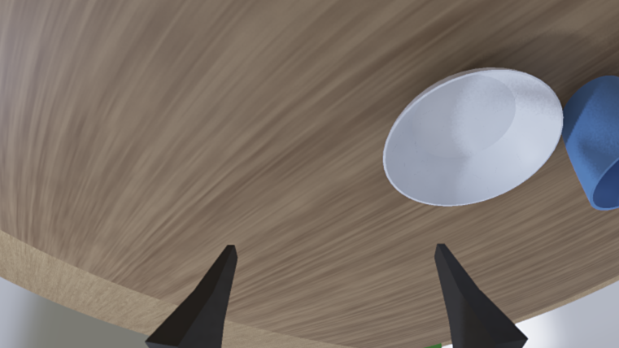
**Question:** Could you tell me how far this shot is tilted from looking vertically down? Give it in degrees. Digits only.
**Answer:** 50

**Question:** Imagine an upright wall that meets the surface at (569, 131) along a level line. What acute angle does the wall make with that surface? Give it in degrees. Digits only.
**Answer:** 8

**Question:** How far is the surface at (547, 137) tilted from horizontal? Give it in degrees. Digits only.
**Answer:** 58

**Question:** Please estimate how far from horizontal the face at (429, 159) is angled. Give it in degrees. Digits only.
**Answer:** 45

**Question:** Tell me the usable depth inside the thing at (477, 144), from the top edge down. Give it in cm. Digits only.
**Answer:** 2

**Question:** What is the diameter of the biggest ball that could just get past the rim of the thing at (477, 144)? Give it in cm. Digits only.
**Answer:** 9

